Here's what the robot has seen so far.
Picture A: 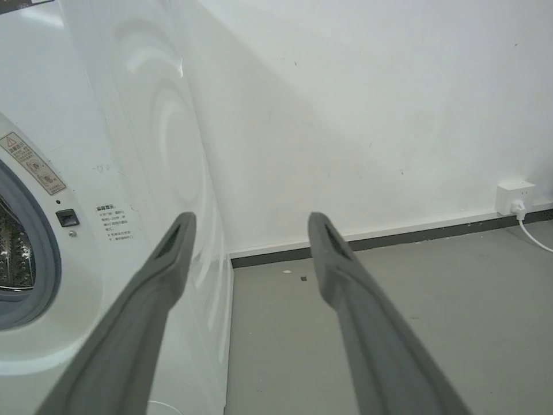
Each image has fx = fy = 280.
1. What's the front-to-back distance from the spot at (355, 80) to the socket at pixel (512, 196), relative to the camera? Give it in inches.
5.6
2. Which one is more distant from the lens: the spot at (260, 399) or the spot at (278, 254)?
spot at (278, 254)
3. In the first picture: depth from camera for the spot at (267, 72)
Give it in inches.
28.8
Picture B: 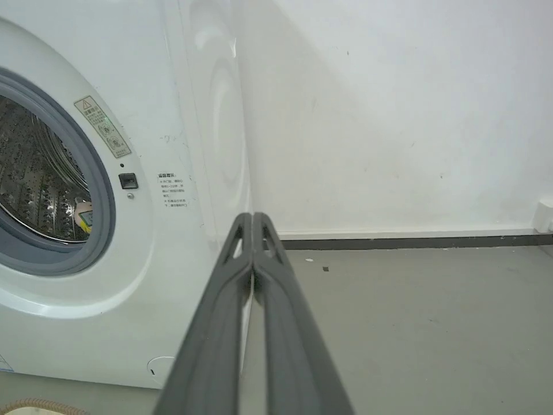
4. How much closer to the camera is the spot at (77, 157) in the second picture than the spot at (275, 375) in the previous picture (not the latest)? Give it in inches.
11.0
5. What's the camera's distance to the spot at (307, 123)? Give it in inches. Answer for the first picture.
31.2
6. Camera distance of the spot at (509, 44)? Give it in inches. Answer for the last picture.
28.1
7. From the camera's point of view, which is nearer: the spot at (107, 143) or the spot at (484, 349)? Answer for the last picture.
spot at (107, 143)
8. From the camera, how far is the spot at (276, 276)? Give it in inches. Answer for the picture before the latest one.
35.7
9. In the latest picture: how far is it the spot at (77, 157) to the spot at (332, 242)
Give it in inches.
30.9
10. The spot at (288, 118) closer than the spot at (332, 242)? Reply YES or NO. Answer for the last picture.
YES.
